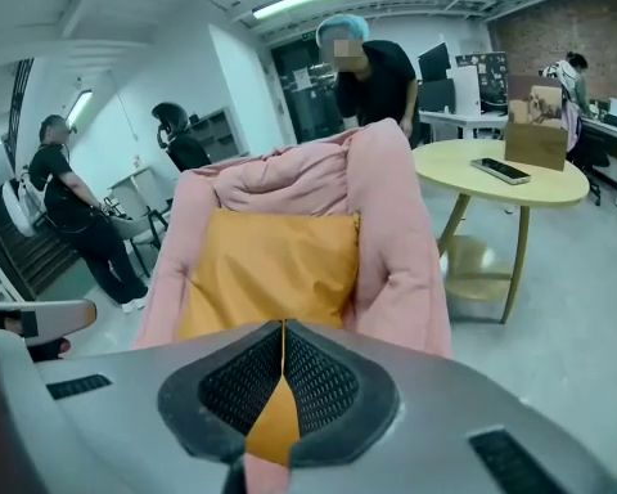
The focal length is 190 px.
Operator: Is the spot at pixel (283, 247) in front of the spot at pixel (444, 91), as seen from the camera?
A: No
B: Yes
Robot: B
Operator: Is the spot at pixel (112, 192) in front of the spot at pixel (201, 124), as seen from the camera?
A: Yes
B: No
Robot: B
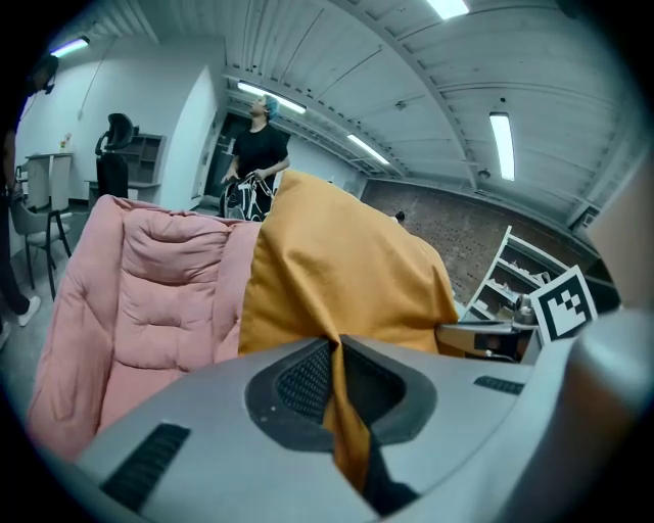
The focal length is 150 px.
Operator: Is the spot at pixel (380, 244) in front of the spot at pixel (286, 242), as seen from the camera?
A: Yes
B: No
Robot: B
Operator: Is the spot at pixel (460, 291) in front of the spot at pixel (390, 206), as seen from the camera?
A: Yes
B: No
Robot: A
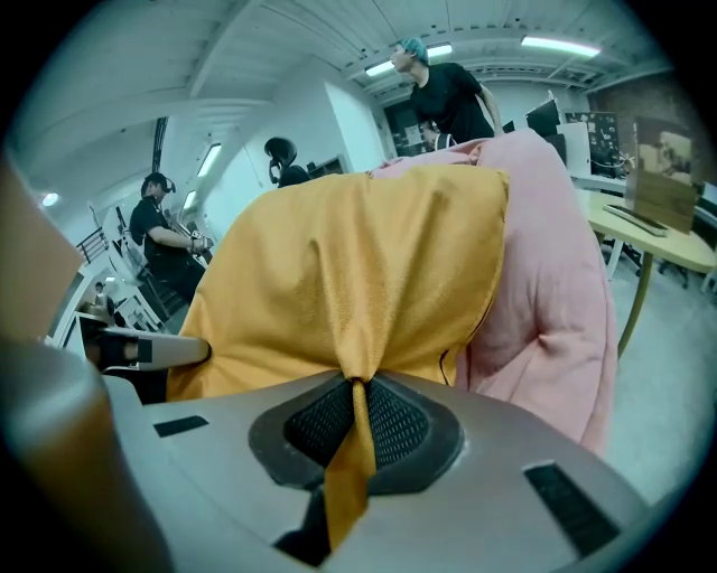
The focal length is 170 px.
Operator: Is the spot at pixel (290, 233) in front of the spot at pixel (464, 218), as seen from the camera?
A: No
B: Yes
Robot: A
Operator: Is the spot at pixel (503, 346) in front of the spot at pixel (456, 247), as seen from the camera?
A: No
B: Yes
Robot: A
